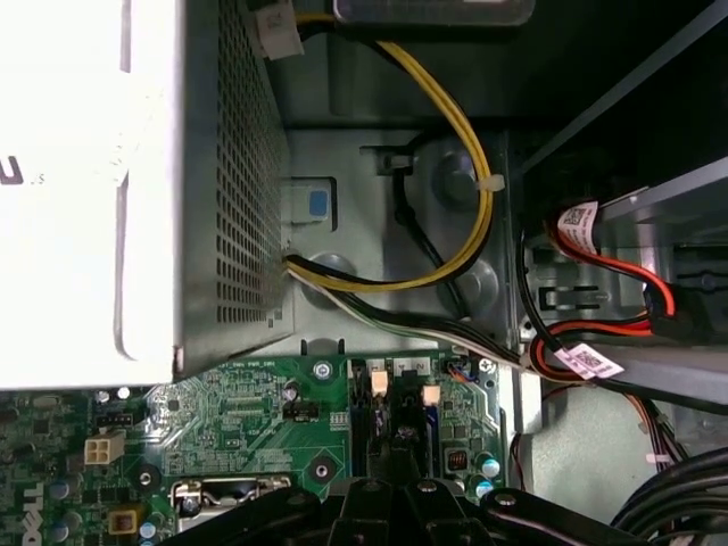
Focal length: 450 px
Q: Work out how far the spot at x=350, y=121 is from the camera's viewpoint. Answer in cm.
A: around 21.3 cm
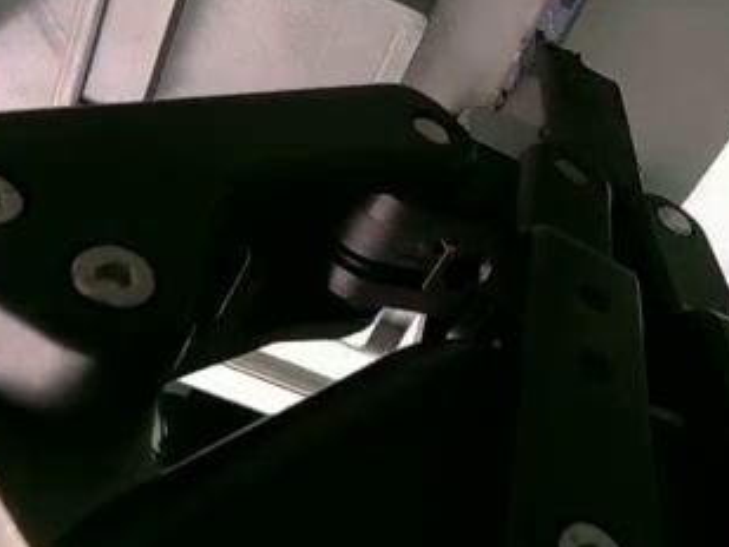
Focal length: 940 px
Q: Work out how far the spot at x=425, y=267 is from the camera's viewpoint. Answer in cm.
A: around 11.6 cm
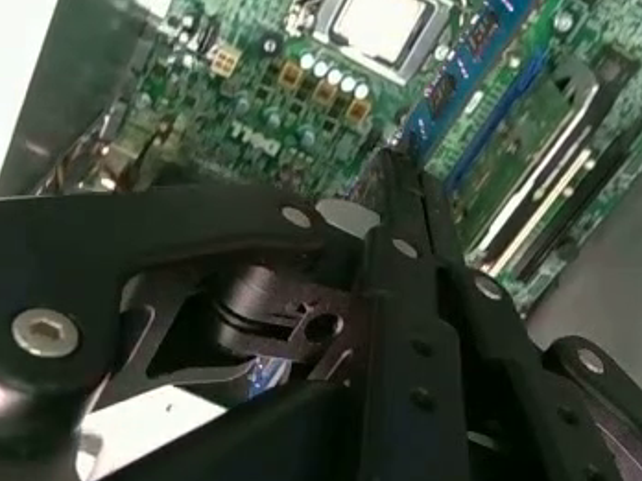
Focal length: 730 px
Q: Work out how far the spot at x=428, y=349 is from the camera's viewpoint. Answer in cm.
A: around 9.6 cm
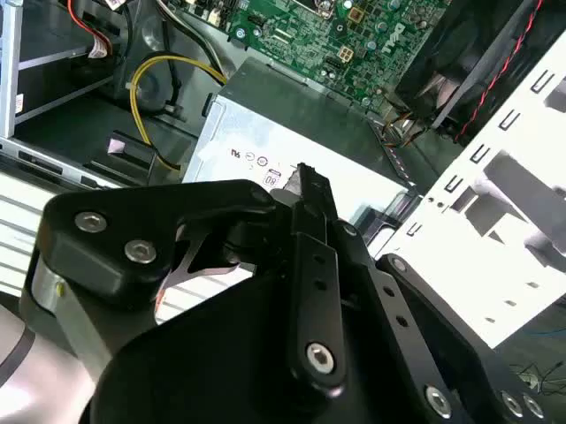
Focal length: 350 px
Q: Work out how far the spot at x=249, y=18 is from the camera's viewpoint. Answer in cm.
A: around 30.3 cm
